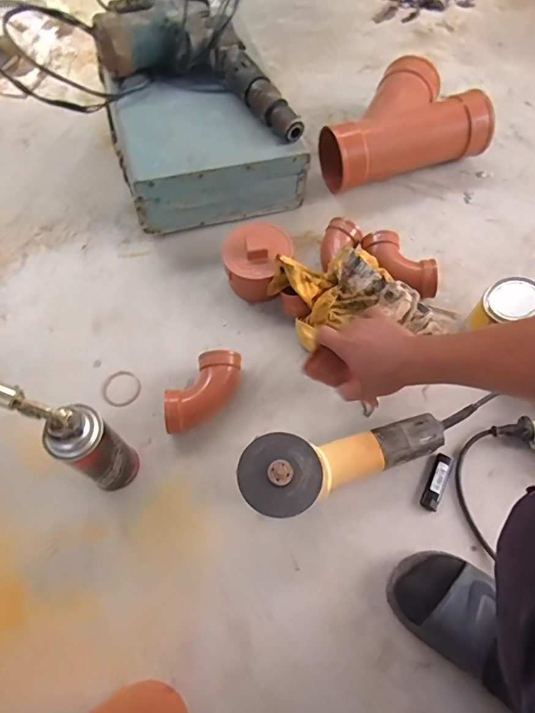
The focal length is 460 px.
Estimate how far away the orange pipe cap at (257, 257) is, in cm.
75.1
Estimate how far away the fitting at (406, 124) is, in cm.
88.2
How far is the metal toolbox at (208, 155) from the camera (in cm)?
84.7
